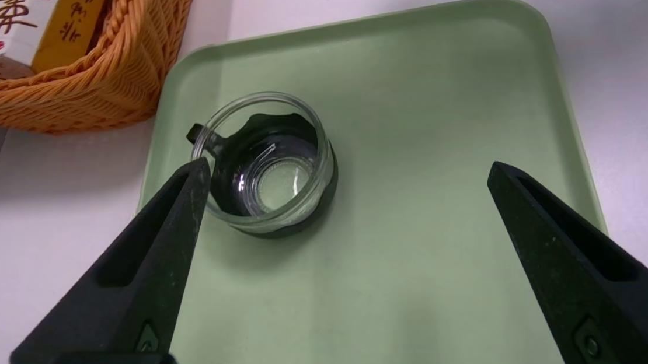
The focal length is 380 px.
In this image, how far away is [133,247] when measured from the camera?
8.3cm

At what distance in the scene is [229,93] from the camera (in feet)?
0.93

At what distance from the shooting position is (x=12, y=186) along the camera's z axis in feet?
1.00

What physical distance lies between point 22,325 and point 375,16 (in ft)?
1.07

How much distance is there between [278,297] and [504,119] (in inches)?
6.65

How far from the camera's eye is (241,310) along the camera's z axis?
21.8 centimetres

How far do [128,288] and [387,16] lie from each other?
0.25 m

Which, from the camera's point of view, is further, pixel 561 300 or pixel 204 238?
pixel 204 238

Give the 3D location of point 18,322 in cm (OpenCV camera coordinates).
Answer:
(-21.0, 9.7, 25.5)

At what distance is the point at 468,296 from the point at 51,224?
29.5cm

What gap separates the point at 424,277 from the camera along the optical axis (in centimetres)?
20.1

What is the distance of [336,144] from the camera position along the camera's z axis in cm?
24.5

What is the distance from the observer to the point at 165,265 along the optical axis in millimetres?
83

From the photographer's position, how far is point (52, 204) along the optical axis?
28.8 centimetres

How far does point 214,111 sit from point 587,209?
0.801ft

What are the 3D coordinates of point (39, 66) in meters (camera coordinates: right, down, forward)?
(-0.198, -0.080, 0.259)

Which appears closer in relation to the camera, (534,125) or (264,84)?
(534,125)

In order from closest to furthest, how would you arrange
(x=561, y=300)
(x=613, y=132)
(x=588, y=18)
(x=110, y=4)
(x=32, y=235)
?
(x=561, y=300)
(x=613, y=132)
(x=588, y=18)
(x=32, y=235)
(x=110, y=4)

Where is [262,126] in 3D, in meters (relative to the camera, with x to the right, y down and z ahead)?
(-0.037, -0.033, 0.227)

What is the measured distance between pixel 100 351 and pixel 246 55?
265 mm

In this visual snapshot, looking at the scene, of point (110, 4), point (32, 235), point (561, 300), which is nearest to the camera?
point (561, 300)

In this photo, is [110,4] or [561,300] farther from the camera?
[110,4]

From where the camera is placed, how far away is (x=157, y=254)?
8.0 cm
